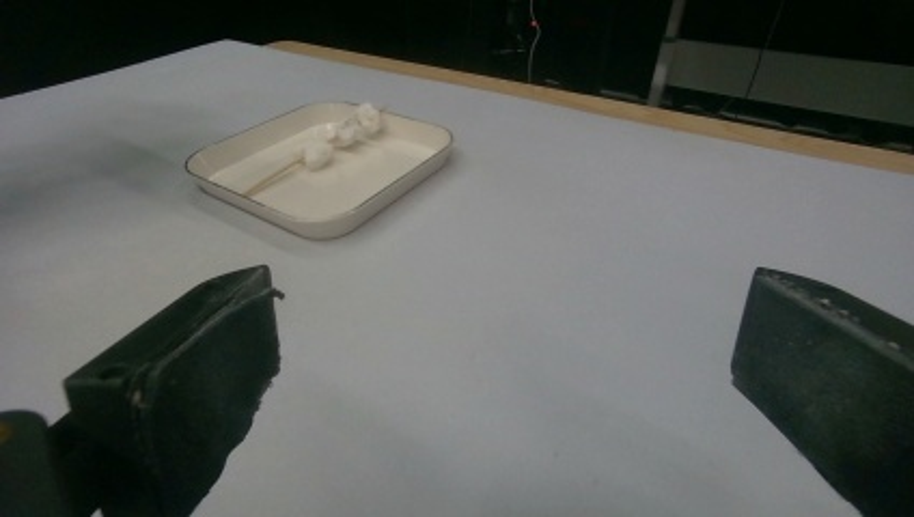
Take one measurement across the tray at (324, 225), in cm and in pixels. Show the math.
Actual size ≈ 15.4 cm
Edges: (238, 207), (430, 123)
Size in the image = sqrt((430 - 238)^2 + (207 - 123)^2) = 210 px
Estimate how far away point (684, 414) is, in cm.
18.7
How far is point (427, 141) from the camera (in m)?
0.363
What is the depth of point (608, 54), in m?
1.652
